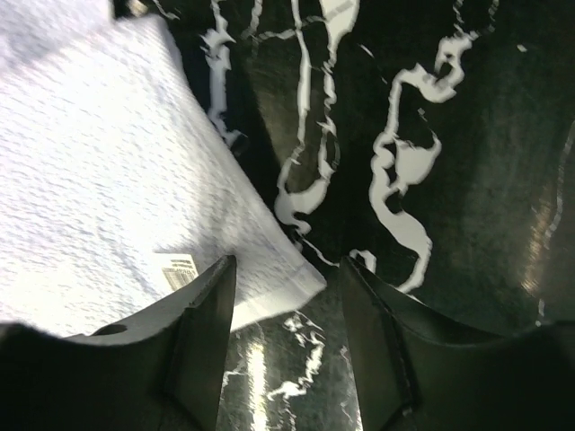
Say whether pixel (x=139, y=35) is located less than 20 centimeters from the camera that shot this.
Yep
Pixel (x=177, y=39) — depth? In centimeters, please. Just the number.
13.8
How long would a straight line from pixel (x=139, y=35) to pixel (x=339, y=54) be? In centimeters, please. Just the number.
6.7
